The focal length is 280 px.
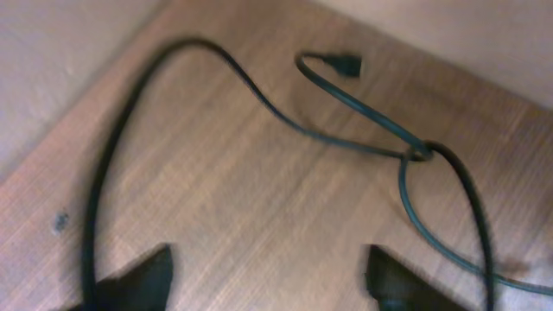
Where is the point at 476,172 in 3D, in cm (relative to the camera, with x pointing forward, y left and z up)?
(23.7, -17.4, -1.5)

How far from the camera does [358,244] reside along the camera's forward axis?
231mm

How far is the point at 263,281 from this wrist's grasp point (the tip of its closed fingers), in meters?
0.15

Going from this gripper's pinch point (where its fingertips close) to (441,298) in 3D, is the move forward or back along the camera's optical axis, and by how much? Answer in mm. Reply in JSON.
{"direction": "back", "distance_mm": 34}

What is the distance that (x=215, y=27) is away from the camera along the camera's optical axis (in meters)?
0.31

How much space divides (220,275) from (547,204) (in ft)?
0.90

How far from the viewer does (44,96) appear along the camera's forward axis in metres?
0.28

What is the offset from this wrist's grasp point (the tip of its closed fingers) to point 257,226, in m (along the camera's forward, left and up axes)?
(0.150, 0.014, -0.028)

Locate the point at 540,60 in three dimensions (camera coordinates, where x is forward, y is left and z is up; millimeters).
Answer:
(212, -203, 72)

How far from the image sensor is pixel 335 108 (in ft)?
0.88

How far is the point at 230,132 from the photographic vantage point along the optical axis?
274 millimetres

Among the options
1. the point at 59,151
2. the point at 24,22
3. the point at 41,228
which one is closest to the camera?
the point at 24,22

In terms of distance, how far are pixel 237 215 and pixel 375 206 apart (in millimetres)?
120

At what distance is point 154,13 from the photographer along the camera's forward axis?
326 millimetres

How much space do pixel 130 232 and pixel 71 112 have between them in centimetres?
15.4

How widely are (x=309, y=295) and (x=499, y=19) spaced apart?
25.3 cm

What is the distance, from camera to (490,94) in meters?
0.26

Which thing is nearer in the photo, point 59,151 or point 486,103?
point 486,103

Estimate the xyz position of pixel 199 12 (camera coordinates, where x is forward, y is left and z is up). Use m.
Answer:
(0.322, 0.086, 0.165)

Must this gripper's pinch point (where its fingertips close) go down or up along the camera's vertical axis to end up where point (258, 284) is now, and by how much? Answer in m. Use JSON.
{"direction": "down", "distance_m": 0.072}

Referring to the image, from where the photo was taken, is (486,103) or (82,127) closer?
(486,103)

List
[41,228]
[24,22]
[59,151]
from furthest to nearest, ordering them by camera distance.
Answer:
[59,151] → [41,228] → [24,22]

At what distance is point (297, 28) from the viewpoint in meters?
0.30

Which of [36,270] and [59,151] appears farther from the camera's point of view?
[59,151]

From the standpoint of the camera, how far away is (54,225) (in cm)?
26.6

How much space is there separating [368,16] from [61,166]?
1.137 ft

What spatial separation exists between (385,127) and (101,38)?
30.4 cm
